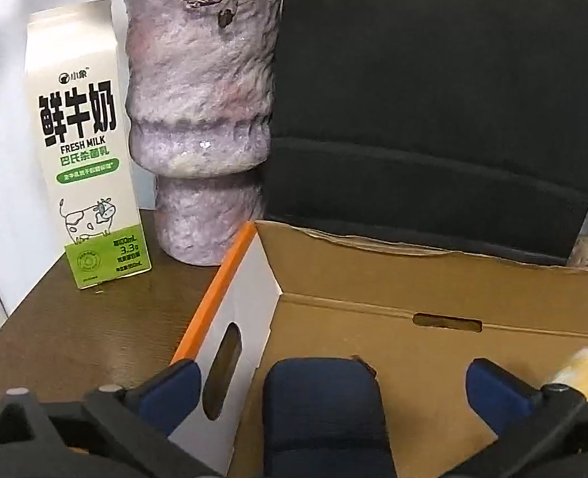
Input: Please give distance of the milk carton at [87, 150] from the spot at [460, 188]. (Unit: centimeters)
Output: Approx. 27.9 cm
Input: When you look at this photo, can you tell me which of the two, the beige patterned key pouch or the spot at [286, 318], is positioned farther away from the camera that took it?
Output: This photo doesn't show any beige patterned key pouch.
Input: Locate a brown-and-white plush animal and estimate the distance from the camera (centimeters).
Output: I'd need a view that shows the brown-and-white plush animal, and this one doesn't.
Input: How far do you reckon the spot at [251, 207] is from the open cardboard box at [427, 299] in centimeters?
Output: Approx. 16.5 cm
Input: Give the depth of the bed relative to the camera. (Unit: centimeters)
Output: I can't tell, because I don't see any bed.
